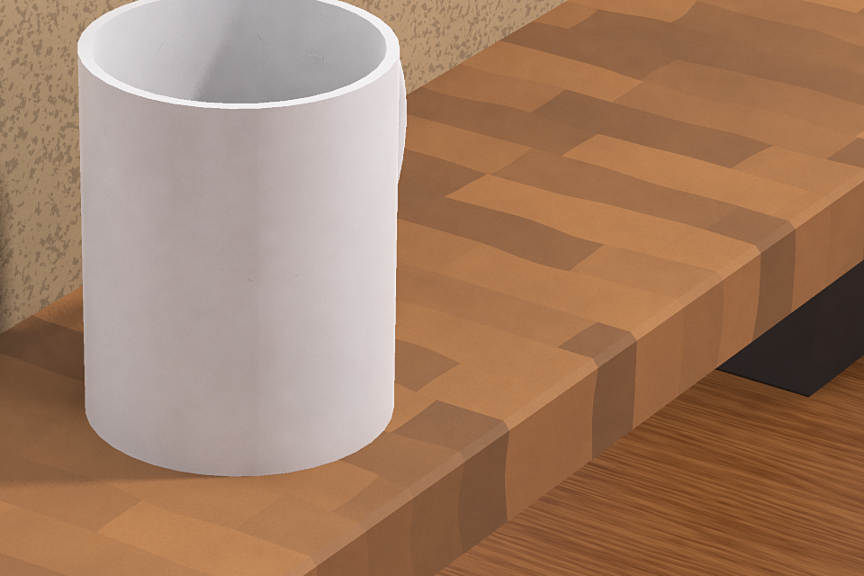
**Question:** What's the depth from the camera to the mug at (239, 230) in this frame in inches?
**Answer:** 37.3 inches.

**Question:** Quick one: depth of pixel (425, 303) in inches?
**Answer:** 41.9 inches.

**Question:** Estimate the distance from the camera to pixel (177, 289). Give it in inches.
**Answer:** 37.6 inches.

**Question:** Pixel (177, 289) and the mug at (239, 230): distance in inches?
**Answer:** 0.9 inches.

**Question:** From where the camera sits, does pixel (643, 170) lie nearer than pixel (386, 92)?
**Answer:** No.

